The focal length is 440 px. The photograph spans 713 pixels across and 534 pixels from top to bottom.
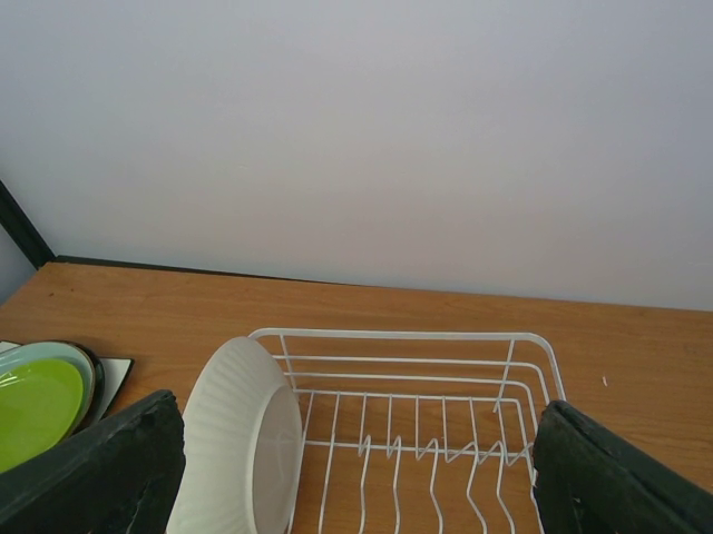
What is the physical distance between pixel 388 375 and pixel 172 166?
1.358 feet

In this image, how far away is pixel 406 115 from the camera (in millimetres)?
491

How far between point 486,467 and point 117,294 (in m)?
0.597

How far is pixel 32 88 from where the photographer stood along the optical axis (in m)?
0.575

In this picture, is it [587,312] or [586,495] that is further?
[587,312]

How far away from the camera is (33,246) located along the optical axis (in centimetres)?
78.5

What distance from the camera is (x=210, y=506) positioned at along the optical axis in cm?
27.7

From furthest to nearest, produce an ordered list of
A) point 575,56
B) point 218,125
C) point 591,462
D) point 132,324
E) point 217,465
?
point 132,324, point 218,125, point 575,56, point 217,465, point 591,462

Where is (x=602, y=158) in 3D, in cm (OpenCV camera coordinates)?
(27.1, -11.7, 47.6)

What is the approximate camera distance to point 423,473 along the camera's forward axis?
452 mm

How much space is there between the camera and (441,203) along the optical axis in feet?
1.831

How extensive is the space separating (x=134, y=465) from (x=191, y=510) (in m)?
0.238

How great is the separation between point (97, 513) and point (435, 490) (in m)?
0.437

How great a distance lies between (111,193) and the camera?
673mm

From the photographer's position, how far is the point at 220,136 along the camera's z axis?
0.561 m

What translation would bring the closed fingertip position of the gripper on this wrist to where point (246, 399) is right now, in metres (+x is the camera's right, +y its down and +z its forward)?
(-0.083, 0.069, 0.229)

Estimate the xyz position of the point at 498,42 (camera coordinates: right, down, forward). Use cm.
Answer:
(13.9, -21.7, 42.2)

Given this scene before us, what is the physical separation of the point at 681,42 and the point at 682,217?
0.201m

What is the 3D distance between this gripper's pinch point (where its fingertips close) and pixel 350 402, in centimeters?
44.6

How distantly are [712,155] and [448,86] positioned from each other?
0.931 ft

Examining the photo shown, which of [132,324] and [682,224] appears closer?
[682,224]

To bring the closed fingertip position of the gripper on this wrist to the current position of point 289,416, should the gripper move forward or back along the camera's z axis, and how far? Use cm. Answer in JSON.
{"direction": "forward", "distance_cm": 28.4}

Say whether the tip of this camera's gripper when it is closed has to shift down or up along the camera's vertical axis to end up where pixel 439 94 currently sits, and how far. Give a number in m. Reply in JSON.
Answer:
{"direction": "up", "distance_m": 0.217}

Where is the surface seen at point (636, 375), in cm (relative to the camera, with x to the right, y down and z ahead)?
(33.6, 13.3, 51.7)

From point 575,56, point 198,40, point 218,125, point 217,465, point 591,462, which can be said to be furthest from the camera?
point 218,125

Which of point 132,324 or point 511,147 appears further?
point 132,324

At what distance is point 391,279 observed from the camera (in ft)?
2.183
